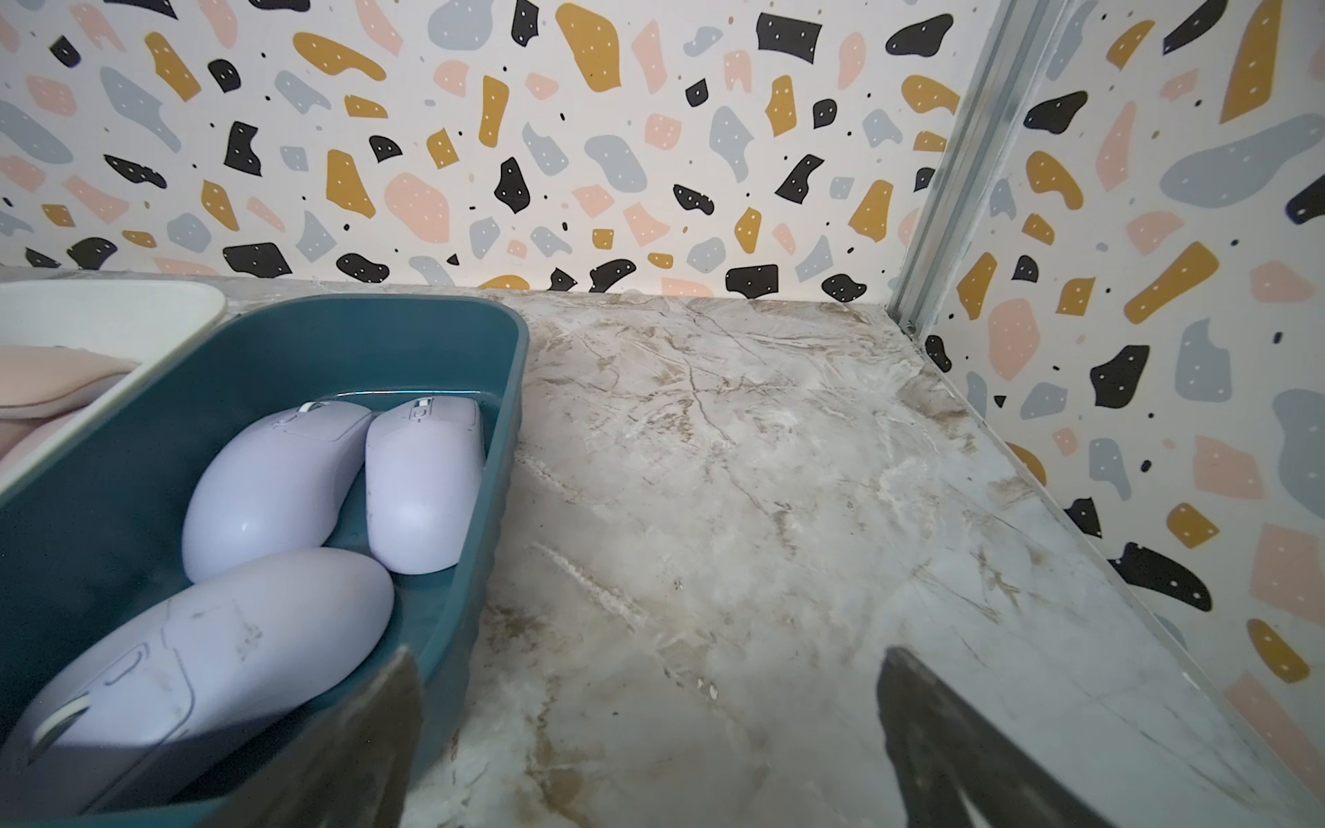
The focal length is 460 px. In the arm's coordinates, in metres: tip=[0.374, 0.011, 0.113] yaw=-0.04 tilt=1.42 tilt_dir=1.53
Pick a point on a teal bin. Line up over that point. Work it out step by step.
Teal bin: pixel (421, 332)
Going straight down, the gripper lands: below the image
Offset right in the image ≈ -0.145 m
Offset up in the image ≈ 0.212 m
Image right, in the arm's axes = (cos(yaw), sin(yaw)) = (cos(-0.04), sin(-0.04)) = (0.999, -0.040)
Image up, in the arm's axes = (-sin(yaw), cos(yaw)) = (0.040, 0.999)
Move = offset right * image right + offset up * image up = -0.145 * (0.999, -0.040) + 0.212 * (0.040, 0.999) = (-0.136, 0.218) m
Target = tip + move = (0.374, 0.011) + (-0.136, 0.218) = (0.238, 0.229) m
Distance to move = sqrt((-0.136)^2 + 0.218^2) = 0.257 m
Lined up already (within 0.02 m)? 0.257 >= 0.02, so no
